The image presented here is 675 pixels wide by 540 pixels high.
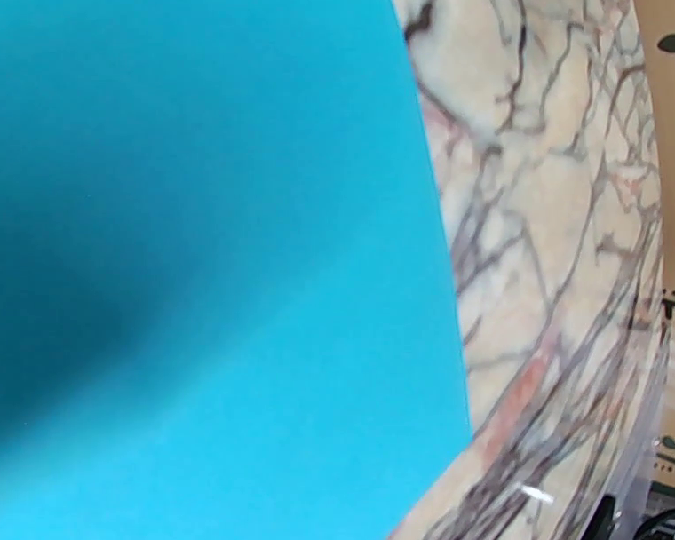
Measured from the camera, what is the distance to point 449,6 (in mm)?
168

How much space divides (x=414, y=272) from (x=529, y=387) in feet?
0.36

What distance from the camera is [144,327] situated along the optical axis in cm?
10.2

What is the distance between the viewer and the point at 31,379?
0.09 meters

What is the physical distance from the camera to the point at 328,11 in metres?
0.13

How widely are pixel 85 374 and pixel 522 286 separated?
0.562 feet

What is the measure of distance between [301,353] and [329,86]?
0.06m

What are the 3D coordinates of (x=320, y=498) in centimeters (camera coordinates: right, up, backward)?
(-0.4, -5.8, -14.4)

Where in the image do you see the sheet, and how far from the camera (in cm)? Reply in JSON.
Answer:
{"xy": [87, 237], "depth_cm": 9.2}

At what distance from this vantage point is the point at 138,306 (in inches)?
3.97

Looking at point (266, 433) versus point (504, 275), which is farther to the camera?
point (504, 275)

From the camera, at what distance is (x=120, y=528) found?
0.10m

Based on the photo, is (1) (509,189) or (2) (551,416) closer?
(1) (509,189)

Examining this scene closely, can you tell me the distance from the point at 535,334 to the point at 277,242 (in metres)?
0.15

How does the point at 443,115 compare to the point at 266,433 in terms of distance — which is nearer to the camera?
the point at 266,433

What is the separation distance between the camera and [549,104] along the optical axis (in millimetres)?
229

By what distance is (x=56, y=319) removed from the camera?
89mm

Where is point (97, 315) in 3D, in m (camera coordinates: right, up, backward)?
(-0.041, -0.007, -0.095)
